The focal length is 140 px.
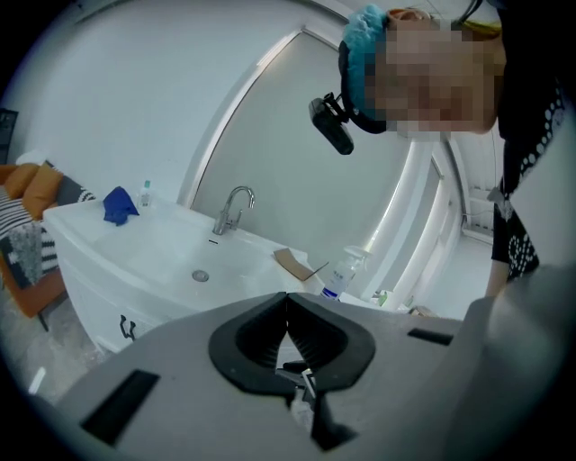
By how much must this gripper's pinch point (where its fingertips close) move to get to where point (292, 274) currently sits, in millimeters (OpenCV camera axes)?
(24, 163, 482)

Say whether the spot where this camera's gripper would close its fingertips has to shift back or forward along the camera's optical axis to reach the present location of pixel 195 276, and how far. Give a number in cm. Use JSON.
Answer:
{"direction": "forward", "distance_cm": 26.0}

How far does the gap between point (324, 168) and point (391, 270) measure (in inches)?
61.26

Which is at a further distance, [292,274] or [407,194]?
[407,194]

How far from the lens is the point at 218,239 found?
0.583 meters

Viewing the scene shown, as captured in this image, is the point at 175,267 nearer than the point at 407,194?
Yes

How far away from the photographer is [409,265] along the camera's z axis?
153.6 cm

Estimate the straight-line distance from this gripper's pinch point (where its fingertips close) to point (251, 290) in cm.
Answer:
38.8

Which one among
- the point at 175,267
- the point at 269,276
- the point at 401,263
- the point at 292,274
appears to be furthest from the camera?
the point at 401,263

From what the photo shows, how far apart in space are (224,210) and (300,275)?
451mm

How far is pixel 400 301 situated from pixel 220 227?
2.415m

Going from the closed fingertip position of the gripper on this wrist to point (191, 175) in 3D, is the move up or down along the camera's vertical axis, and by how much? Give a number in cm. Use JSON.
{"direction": "up", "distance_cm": 32.9}

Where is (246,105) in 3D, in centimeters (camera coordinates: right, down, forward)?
(-24.8, -75.6, 66.7)

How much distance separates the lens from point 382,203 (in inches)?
44.78

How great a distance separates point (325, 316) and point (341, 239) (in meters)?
1.149

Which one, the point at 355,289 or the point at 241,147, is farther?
the point at 355,289

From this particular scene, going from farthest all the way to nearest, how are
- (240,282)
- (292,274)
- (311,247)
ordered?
(311,247) > (292,274) > (240,282)

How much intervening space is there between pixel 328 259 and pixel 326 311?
1148mm

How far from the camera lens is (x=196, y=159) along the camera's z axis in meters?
0.602

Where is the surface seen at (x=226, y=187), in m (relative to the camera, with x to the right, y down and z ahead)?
(-0.364, -0.236, 0.779)

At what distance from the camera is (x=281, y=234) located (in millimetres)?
954

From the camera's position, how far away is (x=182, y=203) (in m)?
0.650

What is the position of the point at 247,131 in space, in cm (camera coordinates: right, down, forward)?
(-23.7, -57.8, 71.8)

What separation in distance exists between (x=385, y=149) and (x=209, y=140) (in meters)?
1.423

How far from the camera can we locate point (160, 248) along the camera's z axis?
349mm

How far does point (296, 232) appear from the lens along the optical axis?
3.220ft

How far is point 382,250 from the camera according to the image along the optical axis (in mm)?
1146
